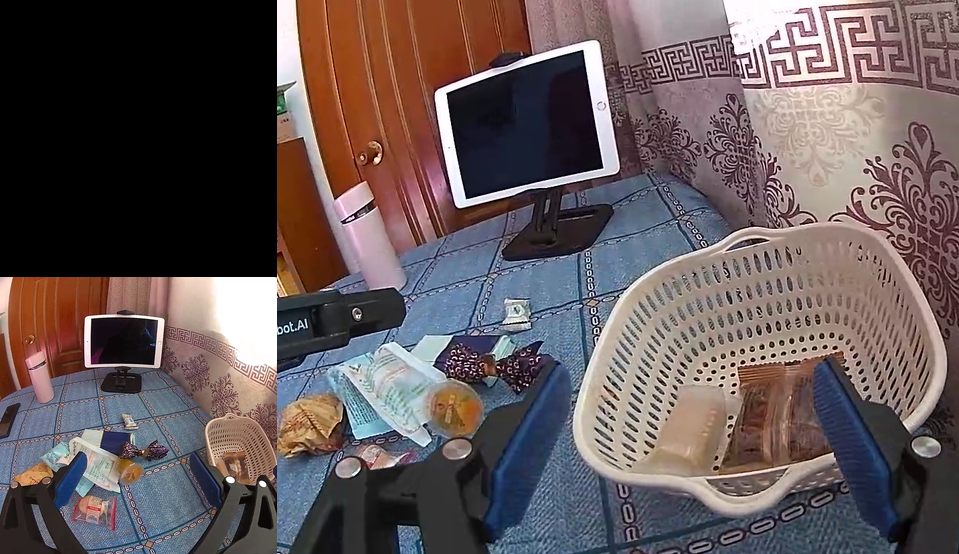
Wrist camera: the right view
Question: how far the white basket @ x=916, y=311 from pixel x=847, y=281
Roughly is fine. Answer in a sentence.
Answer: It's about 82 mm.

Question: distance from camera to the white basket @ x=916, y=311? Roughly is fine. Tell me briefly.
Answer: Roughly 144 mm.

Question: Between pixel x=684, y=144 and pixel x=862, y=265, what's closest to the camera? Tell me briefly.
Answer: pixel x=862, y=265

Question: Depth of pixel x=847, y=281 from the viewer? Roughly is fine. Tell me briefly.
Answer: Depth: 224 mm.

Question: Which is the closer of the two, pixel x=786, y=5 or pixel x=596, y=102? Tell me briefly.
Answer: Pixel x=786, y=5, I think.

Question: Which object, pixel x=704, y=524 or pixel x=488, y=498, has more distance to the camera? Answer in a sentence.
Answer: The more distant is pixel x=704, y=524.

